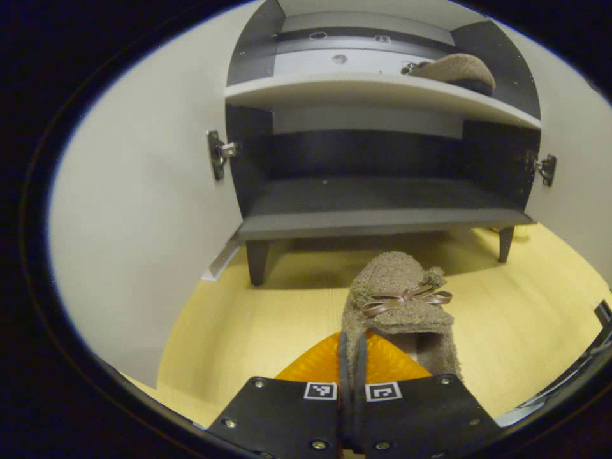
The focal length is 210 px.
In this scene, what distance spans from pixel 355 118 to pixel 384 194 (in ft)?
0.819

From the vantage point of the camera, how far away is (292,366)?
91 millimetres

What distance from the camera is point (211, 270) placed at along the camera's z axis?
0.308 meters

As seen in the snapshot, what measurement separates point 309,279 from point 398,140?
39.0cm

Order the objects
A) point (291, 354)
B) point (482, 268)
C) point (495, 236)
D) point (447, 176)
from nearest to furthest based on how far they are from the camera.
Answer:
point (291, 354)
point (482, 268)
point (495, 236)
point (447, 176)

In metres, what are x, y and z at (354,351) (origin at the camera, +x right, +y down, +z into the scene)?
(0.025, 0.085, 0.101)

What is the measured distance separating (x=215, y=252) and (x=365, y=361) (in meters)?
0.162

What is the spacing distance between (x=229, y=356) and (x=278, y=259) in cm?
19.8

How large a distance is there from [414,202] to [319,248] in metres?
0.184

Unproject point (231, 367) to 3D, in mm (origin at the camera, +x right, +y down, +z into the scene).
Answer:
(-98, 177, 174)

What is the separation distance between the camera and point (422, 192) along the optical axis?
0.278 metres

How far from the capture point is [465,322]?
0.168 m

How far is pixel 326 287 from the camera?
27.5 cm

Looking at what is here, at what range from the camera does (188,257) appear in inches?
5.79

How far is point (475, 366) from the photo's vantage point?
11.2 cm

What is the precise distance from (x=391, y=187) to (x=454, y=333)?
26.6cm

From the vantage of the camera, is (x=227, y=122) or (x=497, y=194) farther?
(x=497, y=194)

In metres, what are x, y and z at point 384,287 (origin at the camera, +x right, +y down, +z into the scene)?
(0.058, 0.050, 0.139)

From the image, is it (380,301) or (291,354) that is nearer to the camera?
(380,301)

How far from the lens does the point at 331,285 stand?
0.278 m

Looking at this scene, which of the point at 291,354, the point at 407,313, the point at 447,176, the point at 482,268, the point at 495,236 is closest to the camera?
the point at 407,313

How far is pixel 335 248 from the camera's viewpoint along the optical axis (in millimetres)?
354
